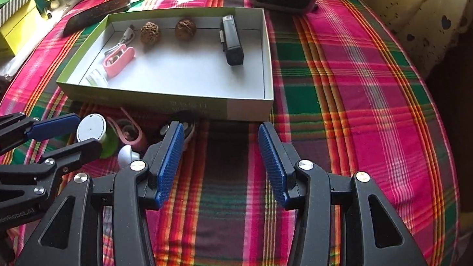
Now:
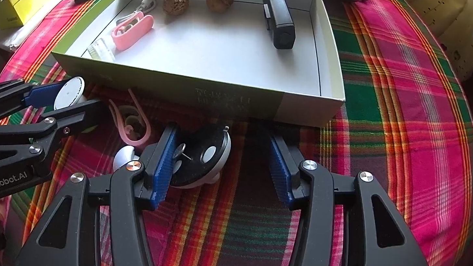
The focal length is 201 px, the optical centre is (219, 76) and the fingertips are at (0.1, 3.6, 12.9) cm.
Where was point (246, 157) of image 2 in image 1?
[210, 146]
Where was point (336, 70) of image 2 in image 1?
[270, 78]
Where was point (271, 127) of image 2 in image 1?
[227, 124]
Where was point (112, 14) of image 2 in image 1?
[100, 46]
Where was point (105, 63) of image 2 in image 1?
[101, 88]
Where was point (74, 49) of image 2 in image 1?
[73, 78]
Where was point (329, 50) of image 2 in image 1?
[268, 63]
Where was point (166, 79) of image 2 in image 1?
[148, 97]
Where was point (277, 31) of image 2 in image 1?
[229, 52]
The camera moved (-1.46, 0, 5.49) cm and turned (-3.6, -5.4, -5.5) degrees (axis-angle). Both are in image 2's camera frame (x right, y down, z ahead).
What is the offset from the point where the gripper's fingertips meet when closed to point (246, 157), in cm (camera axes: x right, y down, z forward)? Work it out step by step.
Same point in image 1: (210, 146)
Lens distortion: small
Corrected for the turn = (210, 146) rotated by (3.6, 5.4, 5.5) degrees = (223, 132)
Disparity in y = 132 − 157 = -25 px
Pixels from centre = 132 − 76 = 56 px
Depth = (focal length × move down − pixels from centre × move ahead) ÷ disparity = (201 × 0 − 56 × 5.49) ÷ (-25) = (0 − 307.44) ÷ (-25) = -307.44 ÷ (-25) = 12.3 cm
Right of the camera ≈ 1.8 cm
Down from the camera ≈ 5.3 cm
Offset = (right, down, depth) − fingertips = (1.8, 5.3, 12.3) − (0.1, 3.6, 12.9) = (1.7, 1.7, -0.6) cm
Would the fingertips close on that exact spot? maybe
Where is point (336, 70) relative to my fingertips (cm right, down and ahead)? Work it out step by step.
Same point in image 1: (270, 78)
Lens distortion: too large to triangulate
Depth ≈ 11.2 cm
Right of the camera ≈ 7.5 cm
Down from the camera ≈ -0.4 cm
Offset = (right, down, depth) − fingertips = (7.5, -0.4, 11.2) − (0.1, 3.6, 12.9) = (7.4, -4.0, -1.7) cm
Would the fingertips close on that exact spot? no
